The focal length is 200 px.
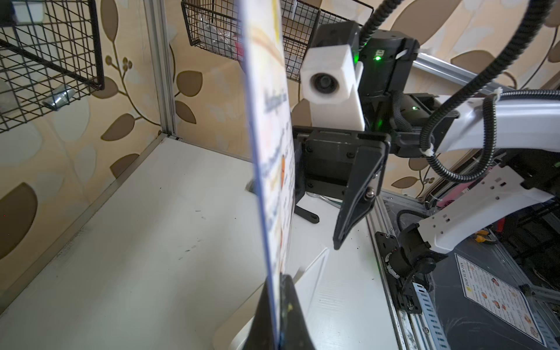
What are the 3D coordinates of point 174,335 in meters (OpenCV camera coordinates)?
(-0.180, 0.258, 0.333)

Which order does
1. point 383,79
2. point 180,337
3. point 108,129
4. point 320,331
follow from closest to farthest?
point 383,79
point 180,337
point 320,331
point 108,129

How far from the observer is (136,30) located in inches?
18.08

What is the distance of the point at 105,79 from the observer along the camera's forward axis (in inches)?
16.21

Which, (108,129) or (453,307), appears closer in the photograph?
(108,129)

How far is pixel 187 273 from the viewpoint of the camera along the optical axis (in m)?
0.40

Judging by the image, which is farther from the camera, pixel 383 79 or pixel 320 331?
pixel 320 331

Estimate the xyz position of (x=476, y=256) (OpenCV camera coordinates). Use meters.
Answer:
(0.676, 0.263, 0.665)

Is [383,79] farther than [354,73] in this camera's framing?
Yes

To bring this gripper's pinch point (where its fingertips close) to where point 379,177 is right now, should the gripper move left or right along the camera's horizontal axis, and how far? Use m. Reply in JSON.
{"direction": "right", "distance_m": 0.096}

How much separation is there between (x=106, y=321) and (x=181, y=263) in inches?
5.17

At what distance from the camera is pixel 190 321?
350mm

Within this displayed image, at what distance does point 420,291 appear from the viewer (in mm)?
519

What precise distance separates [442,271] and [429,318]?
17.4cm

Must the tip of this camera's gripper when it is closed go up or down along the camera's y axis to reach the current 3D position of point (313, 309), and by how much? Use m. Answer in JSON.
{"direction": "down", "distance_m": 0.223}

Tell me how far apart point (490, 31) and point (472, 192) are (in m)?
0.37

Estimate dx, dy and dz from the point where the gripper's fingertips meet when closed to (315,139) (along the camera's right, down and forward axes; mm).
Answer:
(37, -84, 107)

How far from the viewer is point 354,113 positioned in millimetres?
186

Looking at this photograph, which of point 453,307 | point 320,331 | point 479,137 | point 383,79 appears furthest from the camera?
point 453,307

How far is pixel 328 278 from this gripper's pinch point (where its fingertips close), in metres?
0.44

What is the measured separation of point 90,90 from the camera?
202 millimetres

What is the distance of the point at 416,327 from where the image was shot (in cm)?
45.1

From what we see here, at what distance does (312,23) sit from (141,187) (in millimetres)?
562

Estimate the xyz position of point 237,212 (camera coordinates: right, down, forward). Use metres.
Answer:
(-0.112, 0.096, 0.529)

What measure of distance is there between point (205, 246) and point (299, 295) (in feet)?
0.84

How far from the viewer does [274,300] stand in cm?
6.1

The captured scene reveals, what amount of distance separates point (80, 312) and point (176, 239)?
171 millimetres
